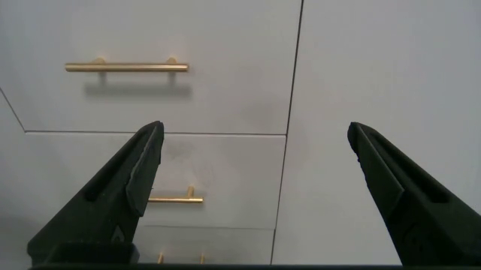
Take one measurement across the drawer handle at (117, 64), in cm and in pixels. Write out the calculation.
Real size: about 14.6 cm
Endpoints: (65, 64), (188, 64)
Size in pixels = 188 - 65 = 123 px
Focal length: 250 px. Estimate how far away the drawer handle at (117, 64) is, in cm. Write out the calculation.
Depth = focal length * real size / size in pixels = 250 * 14.6 / 123 = 29.7 cm
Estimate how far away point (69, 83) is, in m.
0.325
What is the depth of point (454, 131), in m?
0.385
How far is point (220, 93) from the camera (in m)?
0.341
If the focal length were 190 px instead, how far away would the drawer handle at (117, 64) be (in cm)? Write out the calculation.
Depth = focal length * real size / size in pixels = 190 * 14.6 / 123 = 22.6 cm
